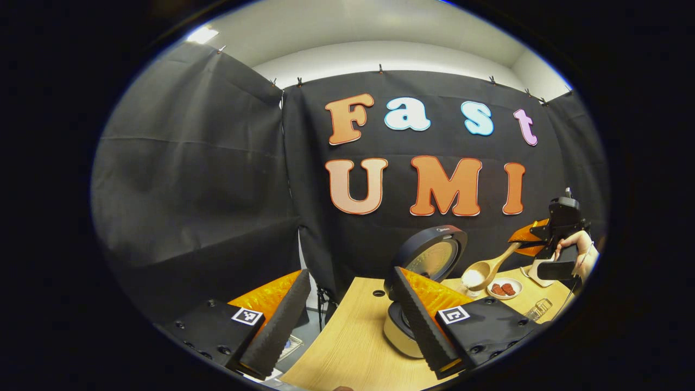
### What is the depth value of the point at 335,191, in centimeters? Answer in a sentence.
The distance from the camera to the point at 335,191 is 86.0 centimeters.

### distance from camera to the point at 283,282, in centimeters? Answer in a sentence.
The point at 283,282 appears at a camera distance of 11.4 centimeters.

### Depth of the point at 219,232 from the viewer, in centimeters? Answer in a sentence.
The point at 219,232 is at a depth of 47.2 centimeters.

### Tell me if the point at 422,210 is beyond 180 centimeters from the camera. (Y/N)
N

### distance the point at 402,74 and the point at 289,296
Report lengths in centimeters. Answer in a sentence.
The estimated distance from the point at 289,296 to the point at 402,74 is 113.2 centimeters.

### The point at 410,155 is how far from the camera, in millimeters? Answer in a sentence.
The distance between the lens and the point at 410,155 is 745 millimeters.

